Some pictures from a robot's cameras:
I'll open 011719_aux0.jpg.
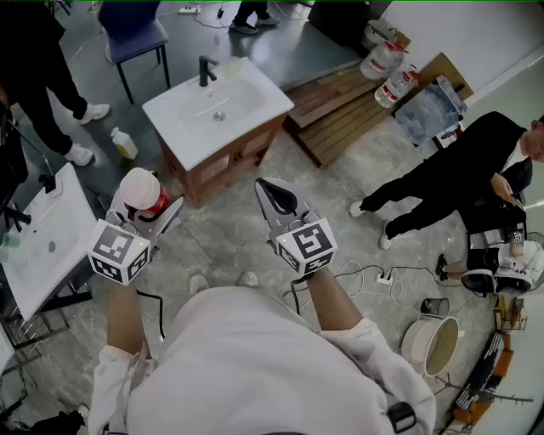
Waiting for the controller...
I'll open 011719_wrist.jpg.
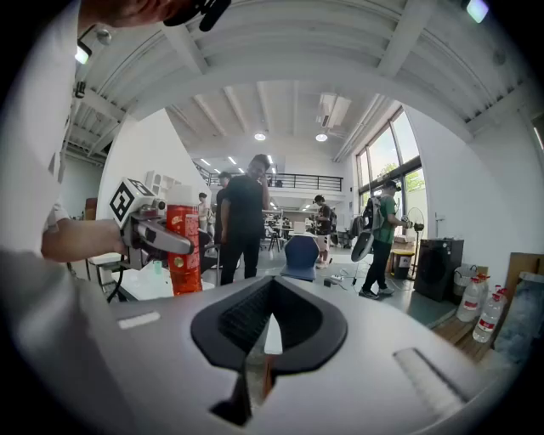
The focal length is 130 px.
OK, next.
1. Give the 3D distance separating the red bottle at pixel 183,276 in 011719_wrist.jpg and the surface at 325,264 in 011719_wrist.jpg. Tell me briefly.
approx 9.9 feet
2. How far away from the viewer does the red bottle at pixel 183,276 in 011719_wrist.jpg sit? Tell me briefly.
Estimated at 0.6 feet.
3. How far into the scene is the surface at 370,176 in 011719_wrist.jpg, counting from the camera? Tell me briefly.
13.6 feet or so.
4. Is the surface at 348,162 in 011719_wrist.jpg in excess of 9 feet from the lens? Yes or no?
Yes.
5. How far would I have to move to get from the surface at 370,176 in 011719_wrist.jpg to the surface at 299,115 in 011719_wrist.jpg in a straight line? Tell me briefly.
Somewhere around 13.1 feet.
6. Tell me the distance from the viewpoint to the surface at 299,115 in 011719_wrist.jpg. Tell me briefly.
Roughly 15.6 feet from the viewpoint.
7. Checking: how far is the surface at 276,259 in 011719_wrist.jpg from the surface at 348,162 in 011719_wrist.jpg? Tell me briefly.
Roughly 18.3 feet in a straight line.
